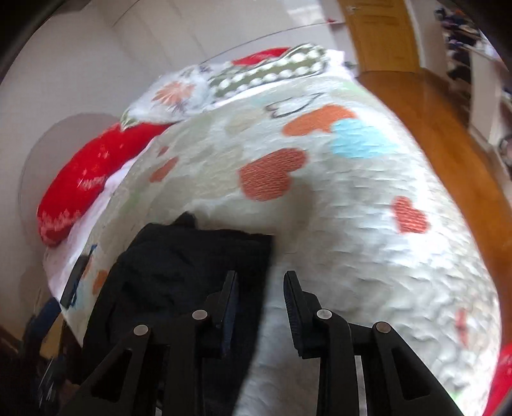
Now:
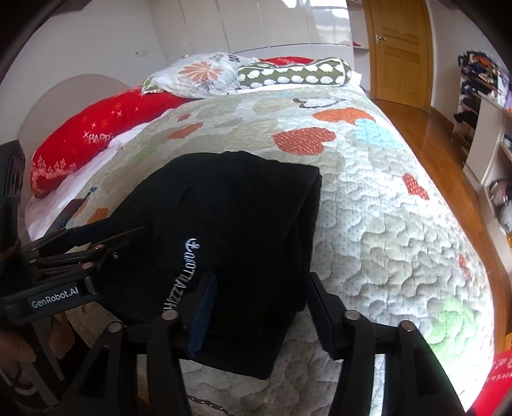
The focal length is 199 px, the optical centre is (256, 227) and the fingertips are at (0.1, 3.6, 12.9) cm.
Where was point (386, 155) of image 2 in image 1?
[372, 171]
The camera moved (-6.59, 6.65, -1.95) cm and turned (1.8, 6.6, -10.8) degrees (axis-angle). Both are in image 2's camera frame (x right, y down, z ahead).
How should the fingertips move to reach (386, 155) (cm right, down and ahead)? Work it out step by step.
Match in image 1: (372, 171)
Lens distortion: too large to triangulate
Depth by eye ≈ 21.4 cm
Right of the camera ≈ 17.6 cm
Down from the camera ≈ -9.9 cm
From the fingertips = (right, down, depth) - fingertips = (17.6, -9.9, 21.4) - (0.1, 3.6, 12.9) = (17.5, -13.5, 8.5) cm
Would closing now pinch that exact spot? no
